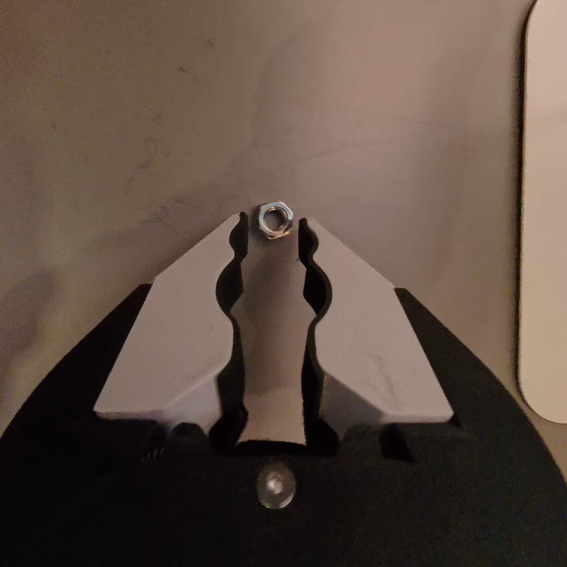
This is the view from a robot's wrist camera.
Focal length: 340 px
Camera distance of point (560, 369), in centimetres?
18.9 centimetres.

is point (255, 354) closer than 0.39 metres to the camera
Yes.

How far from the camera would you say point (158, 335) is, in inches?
3.1 inches.

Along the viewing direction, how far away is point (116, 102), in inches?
5.5 inches.

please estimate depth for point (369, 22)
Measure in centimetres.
14.7 centimetres.

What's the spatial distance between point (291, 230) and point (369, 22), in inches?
4.1 inches.

